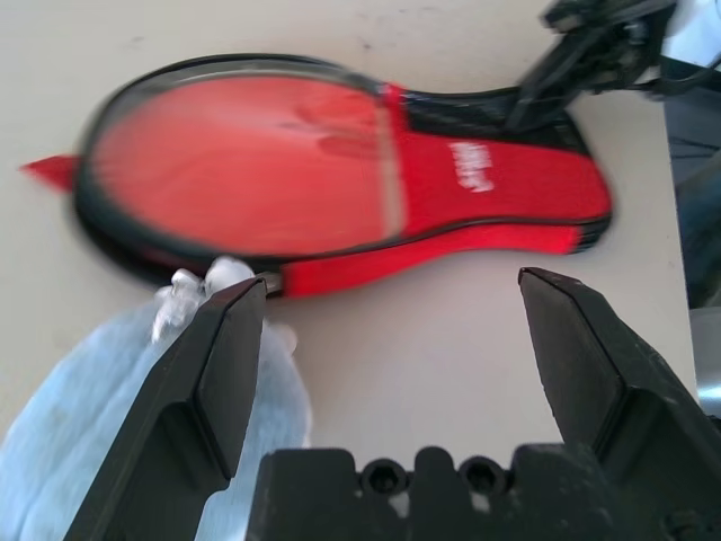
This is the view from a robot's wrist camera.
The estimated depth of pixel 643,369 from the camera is 0.075 m.
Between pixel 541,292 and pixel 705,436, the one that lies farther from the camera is pixel 541,292.
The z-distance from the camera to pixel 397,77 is 0.376 m.
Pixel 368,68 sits 0.377 m from the camera.
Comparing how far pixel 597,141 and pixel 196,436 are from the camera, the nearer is pixel 196,436.
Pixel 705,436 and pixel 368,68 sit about 0.374 m from each other.
